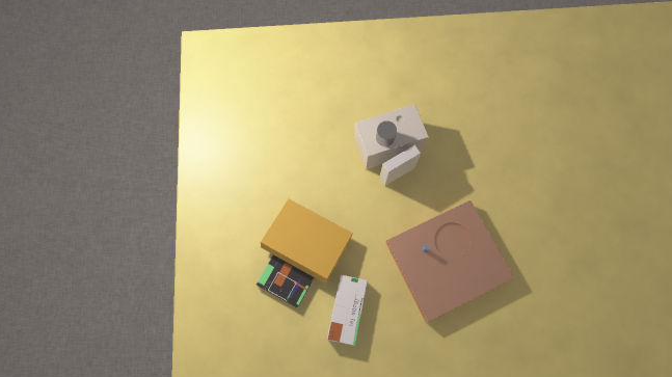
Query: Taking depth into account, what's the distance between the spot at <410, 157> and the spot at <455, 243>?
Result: approx. 0.14 m
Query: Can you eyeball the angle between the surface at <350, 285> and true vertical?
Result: approx. 90 degrees
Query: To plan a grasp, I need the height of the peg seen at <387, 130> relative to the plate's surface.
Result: approx. 0.03 m
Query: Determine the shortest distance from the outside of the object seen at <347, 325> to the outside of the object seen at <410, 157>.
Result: approx. 0.14 m
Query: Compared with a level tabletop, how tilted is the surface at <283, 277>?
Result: approx. 0 degrees
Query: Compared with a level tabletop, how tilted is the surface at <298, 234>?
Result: approx. 11 degrees
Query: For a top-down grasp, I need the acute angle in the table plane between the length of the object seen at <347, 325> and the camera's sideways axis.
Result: approx. 78 degrees
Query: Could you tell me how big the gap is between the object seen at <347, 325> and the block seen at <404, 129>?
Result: approx. 0.16 m
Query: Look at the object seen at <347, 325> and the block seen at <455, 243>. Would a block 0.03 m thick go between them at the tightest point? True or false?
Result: true
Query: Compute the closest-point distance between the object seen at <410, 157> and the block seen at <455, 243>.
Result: approx. 0.08 m
